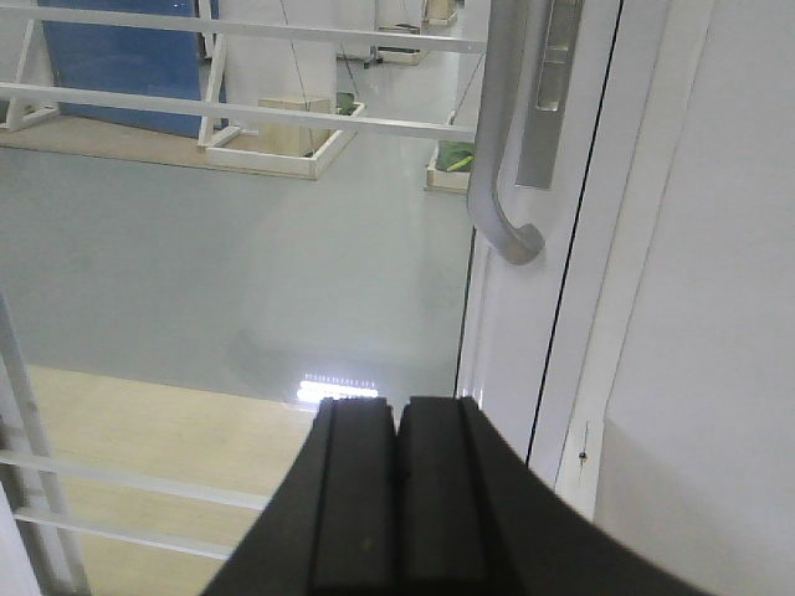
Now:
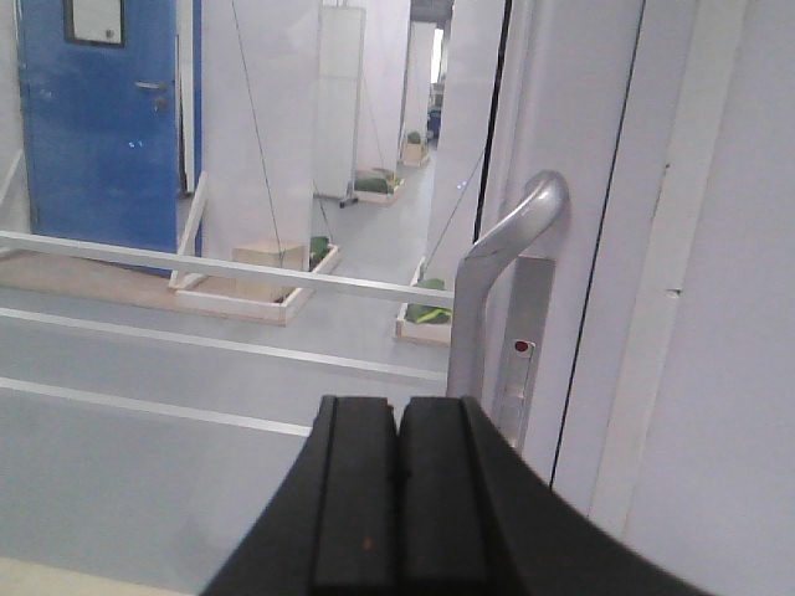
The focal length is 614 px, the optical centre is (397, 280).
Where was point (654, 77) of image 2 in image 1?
out of view
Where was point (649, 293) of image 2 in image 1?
out of view
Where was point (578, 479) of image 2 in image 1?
[621, 142]
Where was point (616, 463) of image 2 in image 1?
[662, 122]
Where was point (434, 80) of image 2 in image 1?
out of view
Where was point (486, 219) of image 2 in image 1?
out of view
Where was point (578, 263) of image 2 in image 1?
out of view
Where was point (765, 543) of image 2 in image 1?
out of view
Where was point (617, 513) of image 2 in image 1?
[660, 178]
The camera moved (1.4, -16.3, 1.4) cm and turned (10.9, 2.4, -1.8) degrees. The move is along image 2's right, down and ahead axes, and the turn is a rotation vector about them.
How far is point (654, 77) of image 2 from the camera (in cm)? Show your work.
In image 1: out of view, so can't triangulate
Depth ≈ 39.1 cm
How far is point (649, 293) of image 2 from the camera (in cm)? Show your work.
In image 1: out of view, so can't triangulate
Depth ≈ 43.5 cm
